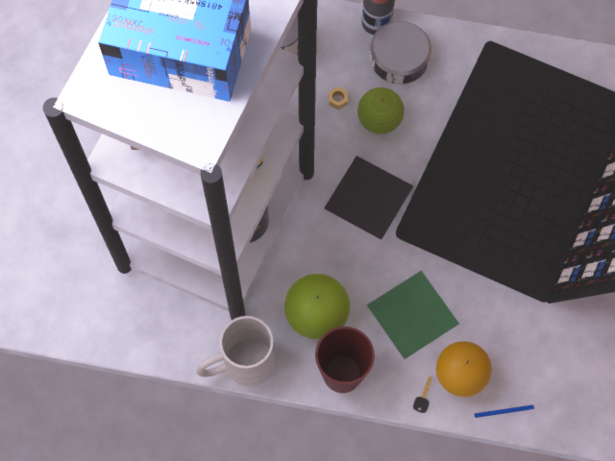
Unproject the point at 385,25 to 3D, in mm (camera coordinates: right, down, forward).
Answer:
(110, -287, 1694)

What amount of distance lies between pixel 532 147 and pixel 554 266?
0.564 feet

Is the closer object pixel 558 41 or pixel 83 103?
pixel 83 103

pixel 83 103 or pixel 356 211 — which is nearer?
pixel 83 103

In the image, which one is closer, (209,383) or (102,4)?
(209,383)

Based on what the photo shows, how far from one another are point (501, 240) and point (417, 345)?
18.1 cm

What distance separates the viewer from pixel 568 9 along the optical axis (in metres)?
2.677

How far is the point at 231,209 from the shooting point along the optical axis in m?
1.283

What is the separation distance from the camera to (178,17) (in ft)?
3.637

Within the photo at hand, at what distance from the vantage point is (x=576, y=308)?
159.0cm

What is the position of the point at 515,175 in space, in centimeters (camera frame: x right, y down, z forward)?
(28.2, -7.5, 164.0)

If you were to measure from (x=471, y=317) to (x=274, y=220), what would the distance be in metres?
0.290

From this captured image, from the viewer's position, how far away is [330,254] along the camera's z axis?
161.4cm

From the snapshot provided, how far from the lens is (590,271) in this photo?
1.513 metres

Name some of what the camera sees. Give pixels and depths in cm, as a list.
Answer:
- tile (412, 314): 158.4 cm
- box (178, 43): 110.0 cm

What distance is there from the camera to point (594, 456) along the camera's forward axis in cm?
152.4

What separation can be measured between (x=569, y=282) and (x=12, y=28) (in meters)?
0.856

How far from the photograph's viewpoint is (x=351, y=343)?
1517 millimetres
